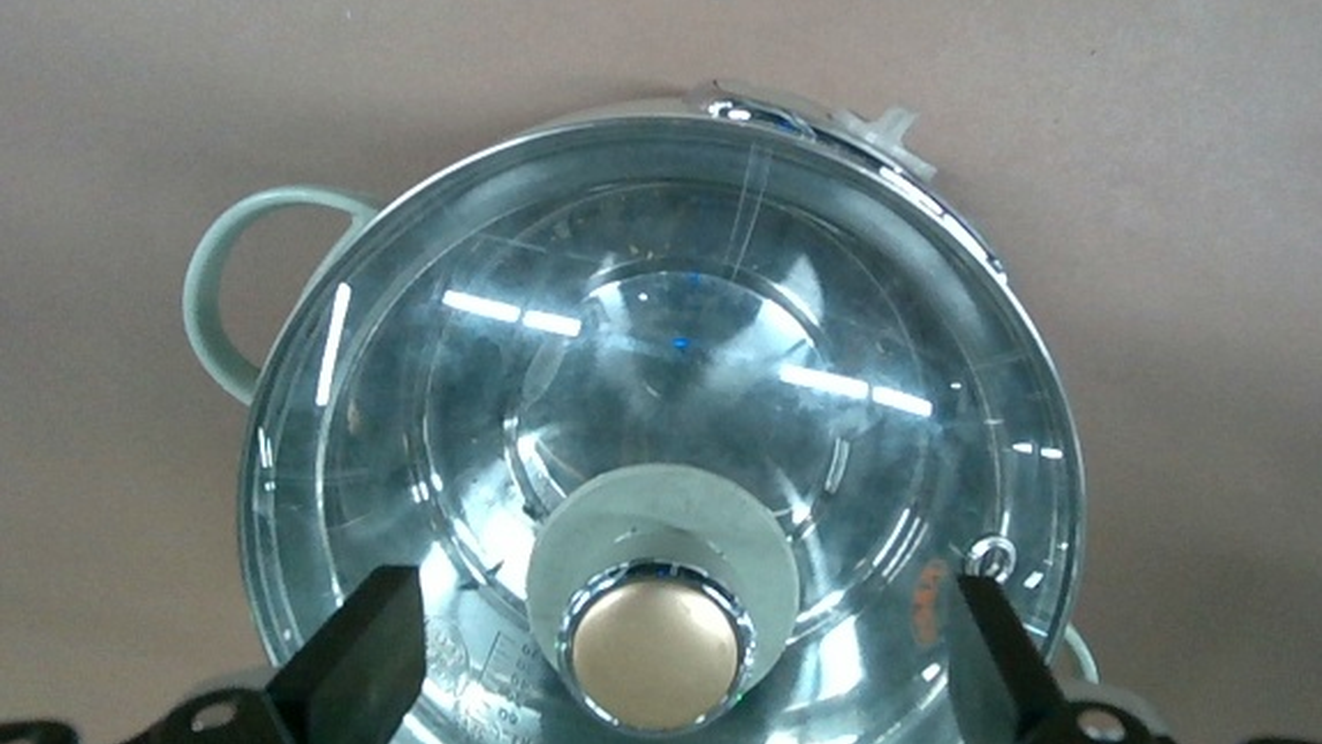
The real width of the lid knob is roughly 3.8 centimeters.
